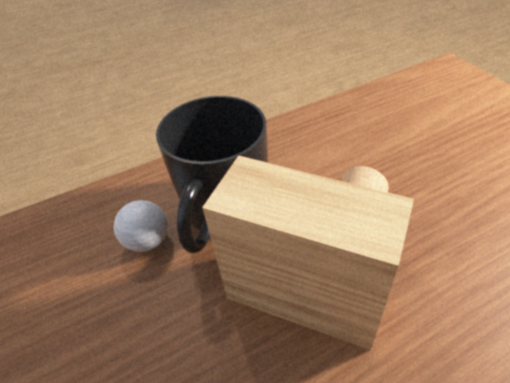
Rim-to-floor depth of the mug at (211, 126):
3.4 in
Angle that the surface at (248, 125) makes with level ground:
88°
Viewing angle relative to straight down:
44°
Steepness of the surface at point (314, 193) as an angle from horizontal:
0°
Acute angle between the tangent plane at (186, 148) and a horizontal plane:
87°
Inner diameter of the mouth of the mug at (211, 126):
3.2 in
